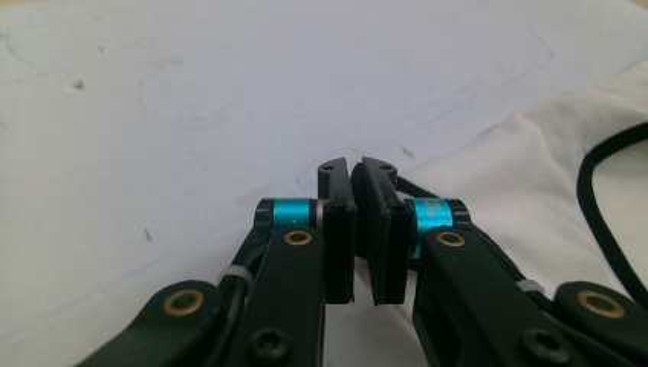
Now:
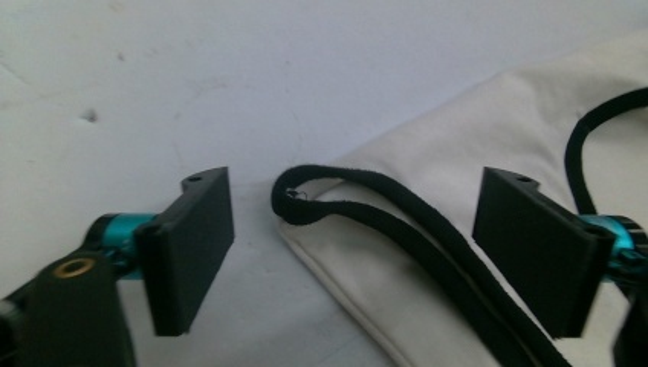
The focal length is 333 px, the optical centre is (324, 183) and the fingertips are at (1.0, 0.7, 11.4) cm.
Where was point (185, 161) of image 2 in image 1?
[148, 109]
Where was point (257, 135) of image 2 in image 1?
[201, 91]
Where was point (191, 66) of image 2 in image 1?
[154, 52]
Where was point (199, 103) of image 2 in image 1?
[158, 74]
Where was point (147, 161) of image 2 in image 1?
[119, 110]
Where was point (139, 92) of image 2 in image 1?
[114, 69]
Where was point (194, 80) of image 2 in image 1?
[155, 60]
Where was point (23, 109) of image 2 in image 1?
[30, 82]
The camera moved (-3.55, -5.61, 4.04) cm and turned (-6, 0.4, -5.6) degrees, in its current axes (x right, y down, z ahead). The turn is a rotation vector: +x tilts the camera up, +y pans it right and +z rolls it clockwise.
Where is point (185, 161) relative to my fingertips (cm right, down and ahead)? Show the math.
Match in image 1: (148, 109)
Lens distortion: small
Corrected for the turn = (148, 109) rotated by (6, -0.4, 5.6) degrees = (149, 53)
Shift in y = 53 - 161 = -108 px
Pixels from centre = 53 - 183 = -130 px
Depth = (focal length * move down - pixels from centre * move ahead) / shift = (333 * (-5.61) - (-130) * 4.04) / (-108) = (-1868.13 - (-525.2)) / (-108) = -1342.93 / (-108) = 12.4 cm
Right of the camera = (x - centre x) * depth / focal length = (185 - 324) * 12.4 / 333 = -5.2 cm
Down from the camera = (y - centre y) * depth / focal length = (161 - 183) * 12.4 / 333 = -0.8 cm
Offset = (right, down, depth) - fingertips = (-5.2, -0.8, 12.4) - (1.0, 0.7, 11.4) = (-6.2, -1.5, 1.0) cm
Between the fingers? no
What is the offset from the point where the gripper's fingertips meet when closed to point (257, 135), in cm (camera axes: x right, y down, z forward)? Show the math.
Match in image 1: (201, 91)
Lens distortion: small
Corrected for the turn = (201, 91) rotated by (6, -0.4, 5.6) degrees = (205, 40)
Shift in y = 40 - 135 = -95 px
Pixels from centre = 40 - 183 = -143 px
Depth = (focal length * move down - pixels from centre * move ahead) / shift = (333 * (-5.61) - (-143) * 4.04) / (-95) = (-1868.13 - (-577.72)) / (-95) = -1290.41 / (-95) = 13.6 cm
Right of the camera = (x - centre x) * depth / focal length = (257 - 324) * 13.6 / 333 = -2.7 cm
Down from the camera = (y - centre y) * depth / focal length = (135 - 183) * 13.6 / 333 = -2.0 cm
Offset = (right, down, depth) - fingertips = (-2.7, -2.0, 13.6) - (1.0, 0.7, 11.4) = (-3.7, -2.7, 2.2) cm
Between the fingers? no
